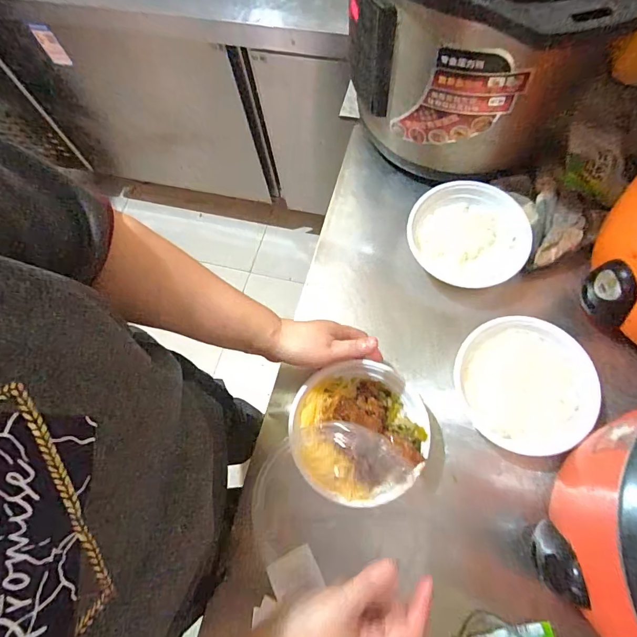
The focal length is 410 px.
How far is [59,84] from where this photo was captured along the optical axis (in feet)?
3.426

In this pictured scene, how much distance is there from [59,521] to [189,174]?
47.72 inches

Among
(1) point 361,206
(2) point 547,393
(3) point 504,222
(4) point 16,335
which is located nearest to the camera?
(4) point 16,335

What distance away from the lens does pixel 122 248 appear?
357mm

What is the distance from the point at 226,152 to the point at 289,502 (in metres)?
0.980

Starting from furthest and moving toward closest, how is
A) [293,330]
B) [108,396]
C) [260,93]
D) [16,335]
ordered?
[260,93] > [293,330] > [108,396] > [16,335]

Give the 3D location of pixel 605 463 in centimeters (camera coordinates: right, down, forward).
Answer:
(30.5, 15.4, 43.2)

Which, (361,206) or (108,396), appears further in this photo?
(361,206)

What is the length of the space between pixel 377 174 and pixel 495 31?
0.269m

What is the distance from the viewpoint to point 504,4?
37.1 cm

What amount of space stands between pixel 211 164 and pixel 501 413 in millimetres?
1061

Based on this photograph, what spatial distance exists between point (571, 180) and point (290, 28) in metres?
0.555

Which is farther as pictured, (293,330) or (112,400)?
(293,330)

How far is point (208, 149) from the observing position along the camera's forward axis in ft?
3.776

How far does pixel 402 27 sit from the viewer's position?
0.438 metres

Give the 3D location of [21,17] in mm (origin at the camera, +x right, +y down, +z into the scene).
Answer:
(-630, -640, 863)

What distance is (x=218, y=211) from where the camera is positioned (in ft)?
4.861

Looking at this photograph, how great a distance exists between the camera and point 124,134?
3.835 feet

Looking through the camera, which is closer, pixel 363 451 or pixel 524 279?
pixel 363 451

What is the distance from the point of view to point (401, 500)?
0.505 m

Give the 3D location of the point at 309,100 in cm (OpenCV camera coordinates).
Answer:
(-2.0, -47.8, 88.9)

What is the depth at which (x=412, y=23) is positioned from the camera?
0.428 m

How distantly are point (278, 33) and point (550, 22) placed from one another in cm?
54.8
